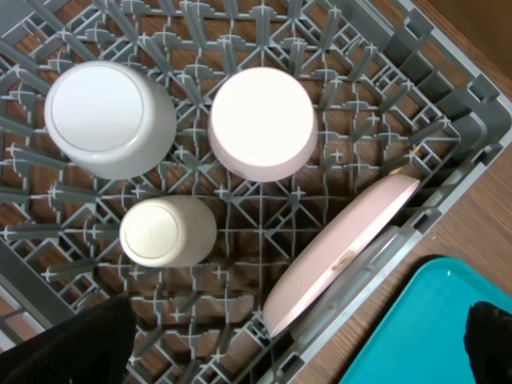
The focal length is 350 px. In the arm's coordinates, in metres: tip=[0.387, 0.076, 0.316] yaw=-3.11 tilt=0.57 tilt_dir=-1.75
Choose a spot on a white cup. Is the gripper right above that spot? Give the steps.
White cup: at (110, 110)
Going straight down, the gripper lands at: (266, 248)
Offset right in the picture ≈ -0.146 m
Offset up in the picture ≈ 0.129 m
Picture right, in the arm's axes = (cos(yaw), sin(yaw)) = (cos(-3.11), sin(-3.11)) = (-1.000, -0.032)
Picture up, in the arm's axes = (-sin(yaw), cos(yaw)) = (0.032, -1.000)
Move = offset right · picture right + offset up · picture up = -0.146 · (-1.000, -0.032) + 0.129 · (0.032, -1.000) = (0.150, -0.124) m
Target = tip + move = (0.387, 0.076) + (0.150, -0.124) = (0.537, -0.048) m
Distance to move = √(0.150² + (-0.124)²) = 0.195 m
Lined up (within 0.02 m)? 0.195 ≥ 0.02, so no
